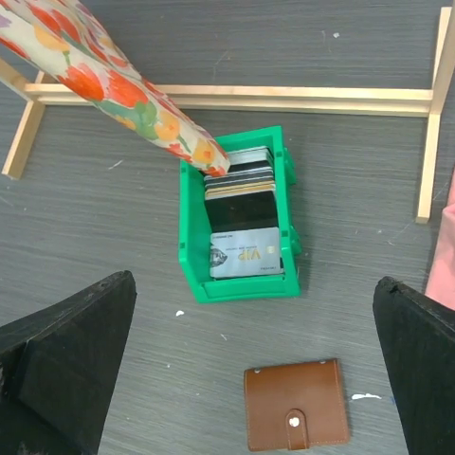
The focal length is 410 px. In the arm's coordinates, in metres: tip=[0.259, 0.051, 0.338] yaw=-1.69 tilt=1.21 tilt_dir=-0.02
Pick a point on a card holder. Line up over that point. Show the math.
Card holder: pixel (291, 392)
Spot straight below the gripper: (331, 341)
Gap right in the picture: about -0.043 m
Gap up in the picture: about -0.052 m
Picture right, in the arm's axes = (cos(yaw), sin(yaw)) = (cos(-1.69), sin(-1.69)) = (-0.119, -0.993)
Picture up, in the arm's axes = (-sin(yaw), cos(yaw)) = (0.993, -0.119)
Move = gap right * picture right + gap up * picture up = -0.043 * (-0.119, -0.993) + (-0.052) * (0.993, -0.119) = (-0.047, 0.049) m
Target = tip + move = (0.259, 0.051) + (-0.047, 0.049) = (0.212, 0.100) m
Distance to move = sqrt((-0.047)^2 + 0.049^2) = 0.068 m
Lined up already (within 0.02 m)? 0.068 >= 0.02, so no
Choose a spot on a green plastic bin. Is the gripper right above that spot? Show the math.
Green plastic bin: pixel (213, 291)
Spot straight below the gripper: (331, 341)
Gap right in the picture: about -0.123 m
Gap up in the picture: about 0.055 m
Picture right, in the arm's axes = (cos(yaw), sin(yaw)) = (cos(-1.69), sin(-1.69)) = (-0.119, -0.993)
Picture up, in the arm's axes = (-sin(yaw), cos(yaw)) = (0.993, -0.119)
Move = gap right * picture right + gap up * picture up = -0.123 * (-0.119, -0.993) + 0.055 * (0.993, -0.119) = (0.069, 0.116) m
Target = tip + move = (0.259, 0.051) + (0.069, 0.116) = (0.328, 0.167) m
Distance to move = sqrt(0.069^2 + 0.116^2) = 0.135 m
Lined up (within 0.02 m)? 0.135 >= 0.02, so no
